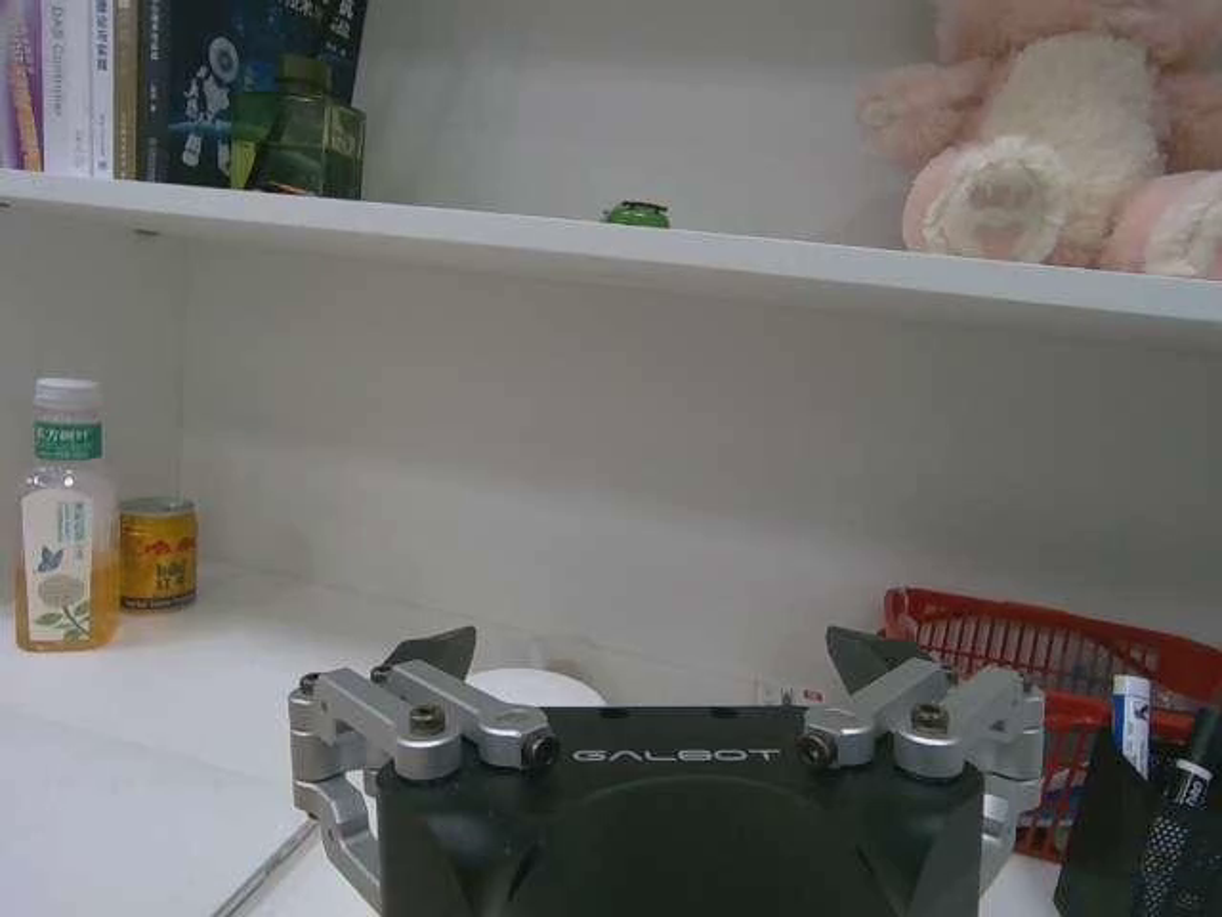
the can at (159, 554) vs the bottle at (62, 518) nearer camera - The bottle
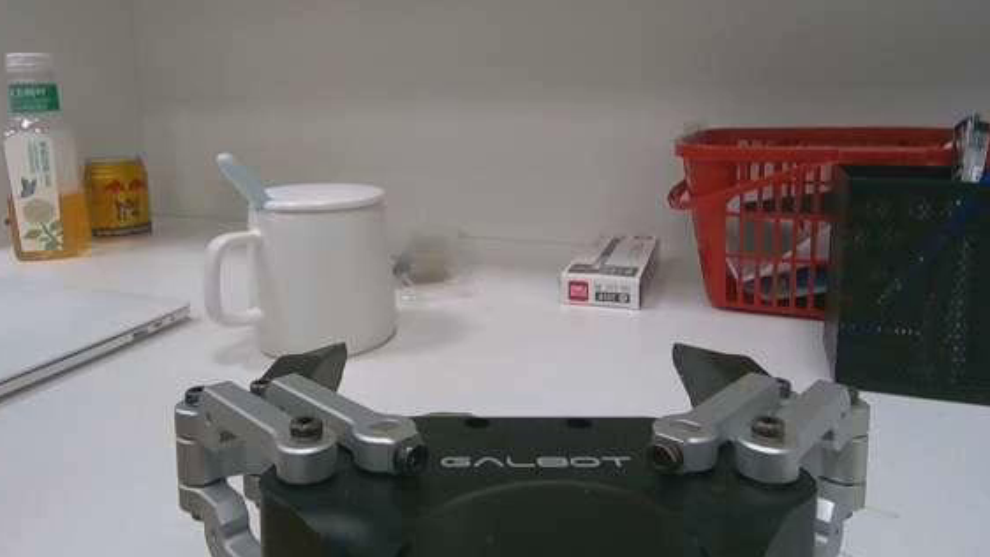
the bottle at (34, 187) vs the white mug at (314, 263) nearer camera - The white mug
